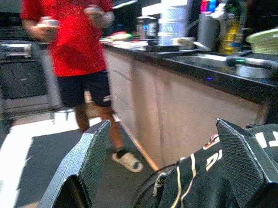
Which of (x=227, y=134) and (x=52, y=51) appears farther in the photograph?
(x=52, y=51)

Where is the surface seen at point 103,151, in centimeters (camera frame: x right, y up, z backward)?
(-2.1, -2.5, -9.6)

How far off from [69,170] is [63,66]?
1056mm

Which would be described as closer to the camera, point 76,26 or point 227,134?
point 227,134

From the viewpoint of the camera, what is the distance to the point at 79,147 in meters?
0.08

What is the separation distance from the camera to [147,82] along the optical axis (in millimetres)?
1085

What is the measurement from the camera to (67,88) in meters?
1.07

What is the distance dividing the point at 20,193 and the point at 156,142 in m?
0.85

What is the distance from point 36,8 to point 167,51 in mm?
714

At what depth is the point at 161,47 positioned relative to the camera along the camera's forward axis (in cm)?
94.1

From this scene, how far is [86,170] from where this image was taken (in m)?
0.07

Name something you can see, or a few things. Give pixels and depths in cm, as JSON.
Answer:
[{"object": "kitchen counter", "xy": [182, 87], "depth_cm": 78.8}]

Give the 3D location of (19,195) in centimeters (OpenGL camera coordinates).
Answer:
(-70.4, -51.8, -102.8)

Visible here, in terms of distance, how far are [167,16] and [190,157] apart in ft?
3.90

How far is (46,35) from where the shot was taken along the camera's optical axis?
0.87 meters

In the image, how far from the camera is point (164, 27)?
1.27 metres

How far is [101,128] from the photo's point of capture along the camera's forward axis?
0.315ft

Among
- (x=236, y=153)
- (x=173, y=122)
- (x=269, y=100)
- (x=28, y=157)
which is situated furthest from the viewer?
(x=28, y=157)
